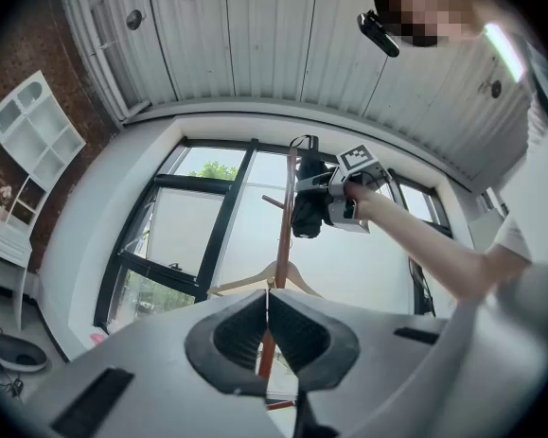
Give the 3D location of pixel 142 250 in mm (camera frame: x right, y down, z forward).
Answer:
(-1262, 312, 1051)

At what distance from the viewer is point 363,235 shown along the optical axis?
113.3 centimetres

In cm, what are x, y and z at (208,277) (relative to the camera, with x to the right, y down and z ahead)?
(-40.1, 36.8, 79.8)

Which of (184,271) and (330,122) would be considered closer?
(184,271)

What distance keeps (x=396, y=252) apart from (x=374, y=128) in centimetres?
123.1

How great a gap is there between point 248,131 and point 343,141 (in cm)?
98.8

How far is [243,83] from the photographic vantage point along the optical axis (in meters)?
1.111

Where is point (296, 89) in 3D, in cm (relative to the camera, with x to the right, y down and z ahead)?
(24.8, -130.6, 113.3)

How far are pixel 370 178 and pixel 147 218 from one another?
1.646 m

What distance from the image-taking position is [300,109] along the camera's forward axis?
1.160 metres

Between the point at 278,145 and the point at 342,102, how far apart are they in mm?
829

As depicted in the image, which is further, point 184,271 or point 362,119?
point 362,119

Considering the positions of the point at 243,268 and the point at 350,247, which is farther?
the point at 350,247

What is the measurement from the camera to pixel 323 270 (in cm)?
100.2

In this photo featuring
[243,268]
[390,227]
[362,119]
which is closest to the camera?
[390,227]

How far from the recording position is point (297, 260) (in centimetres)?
101.9

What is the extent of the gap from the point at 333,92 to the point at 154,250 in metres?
2.309

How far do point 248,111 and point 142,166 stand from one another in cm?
116.6

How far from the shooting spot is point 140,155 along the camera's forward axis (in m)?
0.923

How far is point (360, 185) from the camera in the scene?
0.795 feet

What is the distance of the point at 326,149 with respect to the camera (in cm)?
142.1

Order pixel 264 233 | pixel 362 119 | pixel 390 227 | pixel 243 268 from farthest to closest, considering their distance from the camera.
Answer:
pixel 362 119
pixel 264 233
pixel 243 268
pixel 390 227

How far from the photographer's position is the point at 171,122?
117.0 cm
